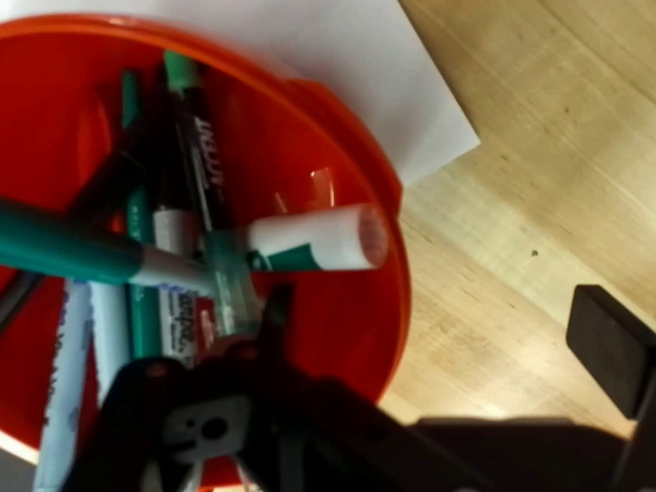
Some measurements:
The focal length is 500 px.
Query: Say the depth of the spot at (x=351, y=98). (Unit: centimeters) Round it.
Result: about 18 cm
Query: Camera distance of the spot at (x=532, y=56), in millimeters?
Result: about 164 mm
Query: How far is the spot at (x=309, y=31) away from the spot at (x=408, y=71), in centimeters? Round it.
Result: about 4 cm
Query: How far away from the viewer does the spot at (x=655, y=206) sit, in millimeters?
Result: about 184 mm
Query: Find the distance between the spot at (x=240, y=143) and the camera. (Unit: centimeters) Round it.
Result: about 18 cm
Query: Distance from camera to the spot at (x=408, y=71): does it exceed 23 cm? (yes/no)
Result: no
